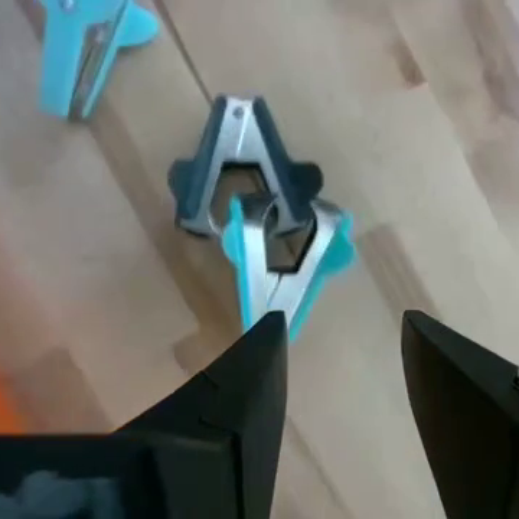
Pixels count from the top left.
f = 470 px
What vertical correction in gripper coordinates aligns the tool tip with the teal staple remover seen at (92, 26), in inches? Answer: up: 2.9 in
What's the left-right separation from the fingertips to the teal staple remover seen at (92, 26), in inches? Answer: left: 3.2 in
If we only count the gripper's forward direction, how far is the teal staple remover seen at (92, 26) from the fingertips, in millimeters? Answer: around 69 mm
